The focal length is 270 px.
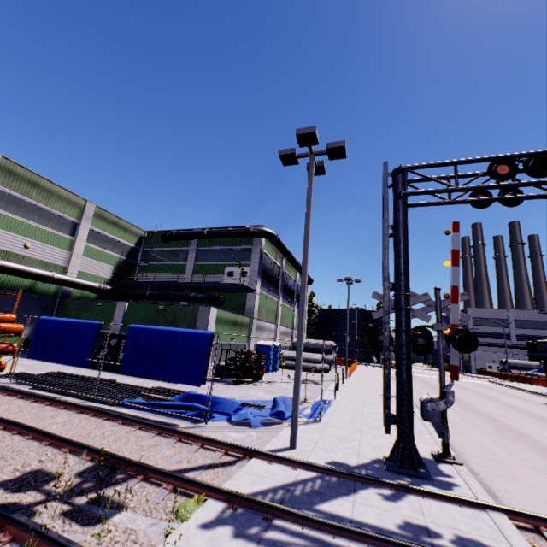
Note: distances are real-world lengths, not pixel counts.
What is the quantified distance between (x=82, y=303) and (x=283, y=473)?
2506 cm

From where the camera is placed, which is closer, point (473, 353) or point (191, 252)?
point (191, 252)

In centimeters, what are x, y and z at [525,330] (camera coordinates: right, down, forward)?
(5648, 1275, 6138)

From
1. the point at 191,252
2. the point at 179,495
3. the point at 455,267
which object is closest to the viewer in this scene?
the point at 179,495

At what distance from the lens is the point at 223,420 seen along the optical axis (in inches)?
402

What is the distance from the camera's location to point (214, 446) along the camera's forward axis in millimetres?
7371

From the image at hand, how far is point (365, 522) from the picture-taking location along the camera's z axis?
4777 millimetres

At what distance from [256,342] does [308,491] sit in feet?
76.7

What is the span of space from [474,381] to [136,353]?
48.9 m

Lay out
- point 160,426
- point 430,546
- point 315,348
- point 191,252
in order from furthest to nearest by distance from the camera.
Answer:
point 315,348, point 191,252, point 160,426, point 430,546

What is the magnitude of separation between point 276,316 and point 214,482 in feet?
95.1

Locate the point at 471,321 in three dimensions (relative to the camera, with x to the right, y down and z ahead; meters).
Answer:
(46.89, 11.44, 64.81)

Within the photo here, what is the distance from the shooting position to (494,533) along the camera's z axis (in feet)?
15.8

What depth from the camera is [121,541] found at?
156 inches

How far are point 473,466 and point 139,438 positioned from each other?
10.1m

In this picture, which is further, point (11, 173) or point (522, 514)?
point (11, 173)

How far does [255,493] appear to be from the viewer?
536 cm

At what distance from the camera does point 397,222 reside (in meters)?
8.68

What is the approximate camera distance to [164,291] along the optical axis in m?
28.8

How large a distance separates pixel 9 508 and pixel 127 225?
3256cm

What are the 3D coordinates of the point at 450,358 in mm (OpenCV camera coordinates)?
(5583, 2677, 8609)

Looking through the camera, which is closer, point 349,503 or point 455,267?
point 349,503

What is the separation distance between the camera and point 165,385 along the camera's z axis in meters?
16.0
